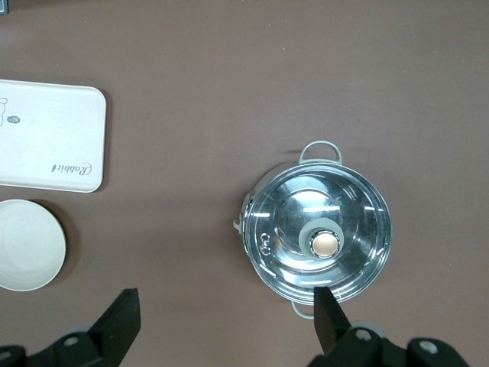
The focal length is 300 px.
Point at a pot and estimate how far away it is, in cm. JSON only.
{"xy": [313, 225], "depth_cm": 46.1}
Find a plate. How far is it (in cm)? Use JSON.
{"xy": [33, 241], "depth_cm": 64.5}
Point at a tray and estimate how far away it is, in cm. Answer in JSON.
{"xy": [51, 122], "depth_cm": 62.8}
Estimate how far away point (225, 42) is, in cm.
60.7
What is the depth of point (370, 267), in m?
0.51
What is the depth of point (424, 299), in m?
0.63
